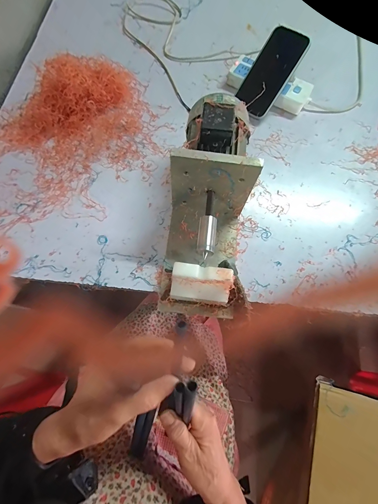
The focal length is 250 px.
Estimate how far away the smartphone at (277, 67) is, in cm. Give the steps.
Edge pixels: (298, 32), (248, 113)
True size across the line of sight ≈ 18.5 cm
Size in the image = √((298 - 248)² + (113 - 32)²) = 95 px
Depth = focal length × true size / size in the image = 250 × 18.5 / 95 = 48.7 cm
